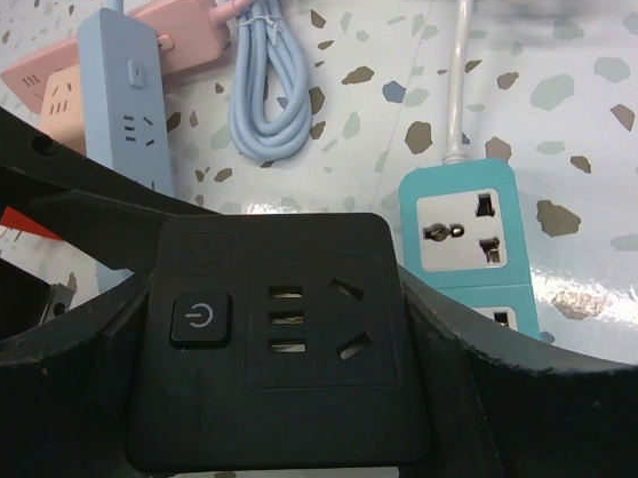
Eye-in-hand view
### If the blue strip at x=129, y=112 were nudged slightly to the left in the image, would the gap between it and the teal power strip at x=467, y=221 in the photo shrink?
no

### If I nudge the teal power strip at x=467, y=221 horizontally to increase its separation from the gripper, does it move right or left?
right

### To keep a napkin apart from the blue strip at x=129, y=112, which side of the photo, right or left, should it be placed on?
right

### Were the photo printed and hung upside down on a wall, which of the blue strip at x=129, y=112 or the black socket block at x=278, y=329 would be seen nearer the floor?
the blue strip

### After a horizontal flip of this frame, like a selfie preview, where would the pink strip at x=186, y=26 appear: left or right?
right

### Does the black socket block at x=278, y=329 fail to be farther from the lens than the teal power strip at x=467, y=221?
yes

